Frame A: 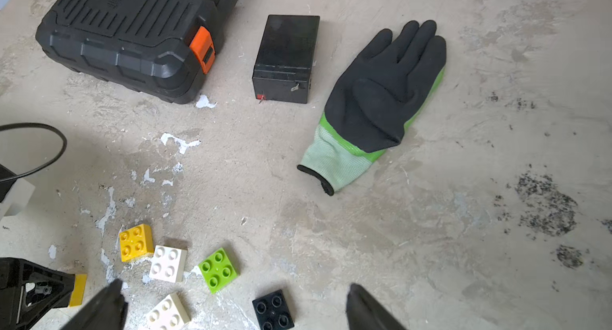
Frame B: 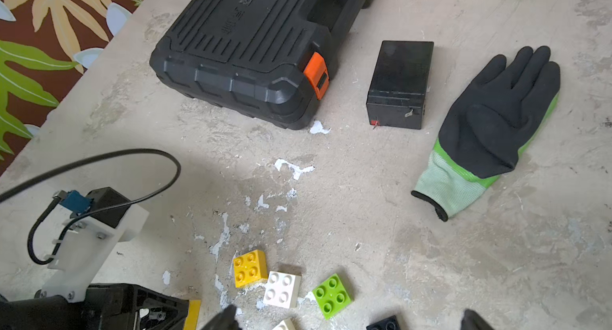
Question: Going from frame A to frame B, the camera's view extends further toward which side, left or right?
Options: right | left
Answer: left

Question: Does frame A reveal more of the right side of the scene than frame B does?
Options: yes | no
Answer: yes

